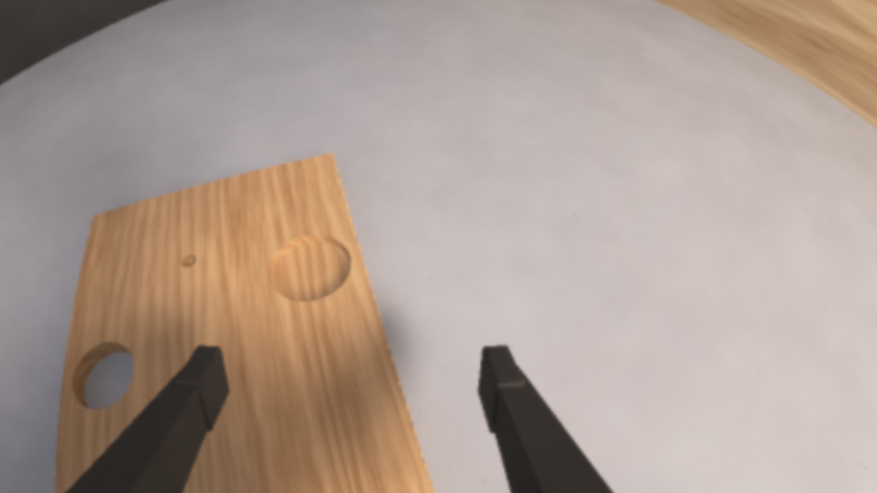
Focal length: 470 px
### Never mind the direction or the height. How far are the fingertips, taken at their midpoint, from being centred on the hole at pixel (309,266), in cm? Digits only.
7.3

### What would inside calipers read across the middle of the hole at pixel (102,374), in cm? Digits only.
3.3

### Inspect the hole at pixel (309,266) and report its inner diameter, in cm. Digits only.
3.7

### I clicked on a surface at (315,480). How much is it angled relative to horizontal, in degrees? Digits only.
0

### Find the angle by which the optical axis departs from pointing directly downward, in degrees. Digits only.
40

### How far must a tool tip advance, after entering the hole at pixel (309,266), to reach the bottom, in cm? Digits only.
0.6

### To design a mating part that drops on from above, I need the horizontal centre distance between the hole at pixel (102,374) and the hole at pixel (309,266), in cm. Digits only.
10.5

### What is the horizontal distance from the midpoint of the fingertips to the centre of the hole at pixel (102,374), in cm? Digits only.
11.5

